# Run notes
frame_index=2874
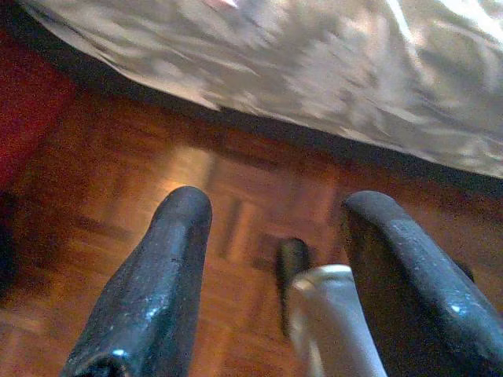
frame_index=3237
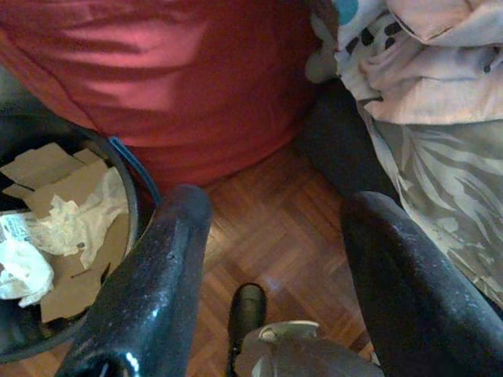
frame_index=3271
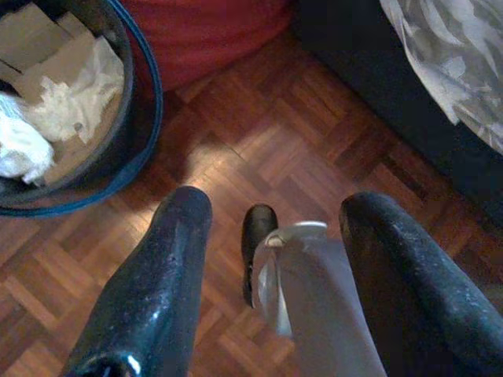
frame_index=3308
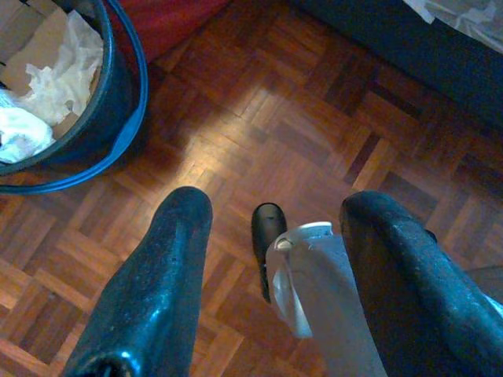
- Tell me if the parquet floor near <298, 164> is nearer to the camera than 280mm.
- no
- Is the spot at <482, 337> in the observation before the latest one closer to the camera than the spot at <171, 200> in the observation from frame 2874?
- yes
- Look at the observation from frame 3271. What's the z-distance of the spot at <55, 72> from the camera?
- 488mm
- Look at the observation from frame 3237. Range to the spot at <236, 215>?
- 657mm
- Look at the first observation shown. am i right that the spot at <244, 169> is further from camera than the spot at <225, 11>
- yes
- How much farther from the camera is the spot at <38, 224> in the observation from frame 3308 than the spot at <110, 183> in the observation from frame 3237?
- 133mm
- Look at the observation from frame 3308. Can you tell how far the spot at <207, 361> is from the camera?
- 618mm
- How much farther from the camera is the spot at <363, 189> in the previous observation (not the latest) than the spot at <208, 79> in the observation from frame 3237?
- 277mm
